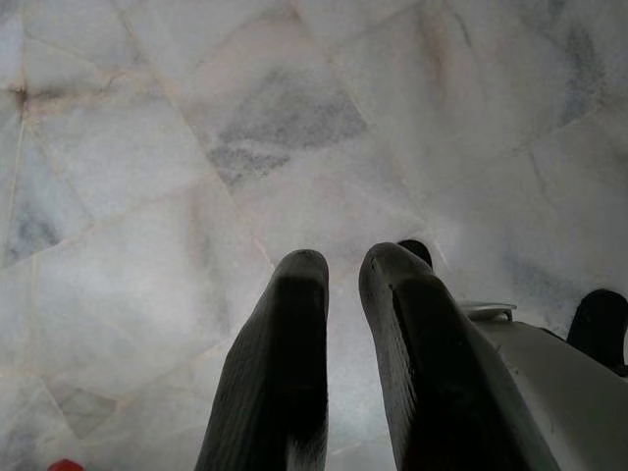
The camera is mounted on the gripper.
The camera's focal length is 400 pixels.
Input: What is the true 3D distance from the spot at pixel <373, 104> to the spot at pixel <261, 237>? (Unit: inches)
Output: approx 11.1 in
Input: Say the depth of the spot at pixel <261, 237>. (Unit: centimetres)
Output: I'd say 66.2 cm.
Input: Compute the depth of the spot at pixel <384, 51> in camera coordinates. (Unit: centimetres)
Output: It's 63.8 cm away.
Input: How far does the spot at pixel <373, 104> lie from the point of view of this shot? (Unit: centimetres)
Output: The spot at pixel <373, 104> sits about 63.9 cm away.
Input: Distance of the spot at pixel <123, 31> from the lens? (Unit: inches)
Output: Depth: 26.7 in.
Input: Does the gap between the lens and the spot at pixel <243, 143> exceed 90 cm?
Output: No.
